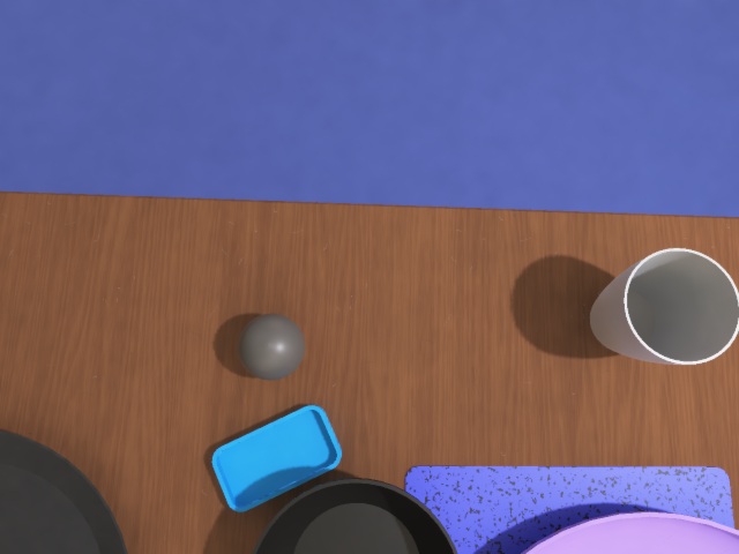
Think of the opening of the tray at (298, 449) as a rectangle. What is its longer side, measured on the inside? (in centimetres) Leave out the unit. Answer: 7
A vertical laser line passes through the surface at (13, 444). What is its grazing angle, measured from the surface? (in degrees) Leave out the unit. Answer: 56
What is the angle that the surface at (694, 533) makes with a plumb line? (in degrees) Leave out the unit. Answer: 56
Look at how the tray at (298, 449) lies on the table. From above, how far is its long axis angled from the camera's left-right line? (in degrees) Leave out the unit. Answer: 25
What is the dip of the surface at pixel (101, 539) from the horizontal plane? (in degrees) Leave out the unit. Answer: 30
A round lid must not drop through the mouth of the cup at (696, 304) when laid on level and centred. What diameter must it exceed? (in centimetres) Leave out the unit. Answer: 6
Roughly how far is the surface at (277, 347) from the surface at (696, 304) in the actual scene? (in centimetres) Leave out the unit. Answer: 25
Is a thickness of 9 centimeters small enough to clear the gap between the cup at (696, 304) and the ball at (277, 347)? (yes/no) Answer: yes
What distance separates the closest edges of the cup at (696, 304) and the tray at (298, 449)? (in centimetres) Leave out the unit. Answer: 18
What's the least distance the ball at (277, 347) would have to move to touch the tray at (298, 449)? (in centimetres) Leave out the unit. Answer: 2
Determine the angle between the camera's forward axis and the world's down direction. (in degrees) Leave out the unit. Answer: 11
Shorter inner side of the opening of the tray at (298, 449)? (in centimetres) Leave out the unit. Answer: 4
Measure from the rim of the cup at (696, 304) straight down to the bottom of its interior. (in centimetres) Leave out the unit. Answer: 7
